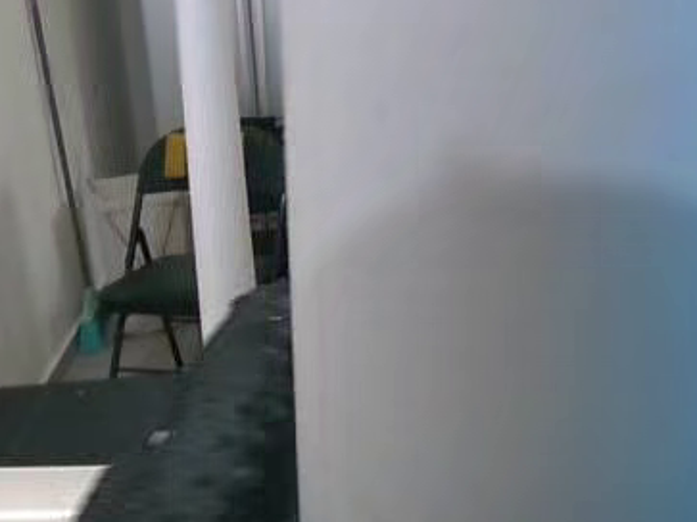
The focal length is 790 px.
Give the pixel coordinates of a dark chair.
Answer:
[171,265]

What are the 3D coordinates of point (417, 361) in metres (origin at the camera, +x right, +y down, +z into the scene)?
(0.005, 0.007, 0.056)

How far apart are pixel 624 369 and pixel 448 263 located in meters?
0.015

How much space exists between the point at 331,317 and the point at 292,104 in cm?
1.8

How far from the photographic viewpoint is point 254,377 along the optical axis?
0.222 ft

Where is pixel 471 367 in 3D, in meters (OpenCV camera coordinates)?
(0.009, 0.008, 0.055)

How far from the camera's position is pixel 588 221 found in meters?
0.056

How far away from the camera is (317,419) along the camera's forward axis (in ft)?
0.195

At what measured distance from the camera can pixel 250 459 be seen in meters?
0.062

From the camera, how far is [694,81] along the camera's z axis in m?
0.055

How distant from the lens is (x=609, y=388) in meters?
0.055

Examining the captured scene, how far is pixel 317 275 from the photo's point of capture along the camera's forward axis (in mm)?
61

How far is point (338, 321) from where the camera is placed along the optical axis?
5.9 cm
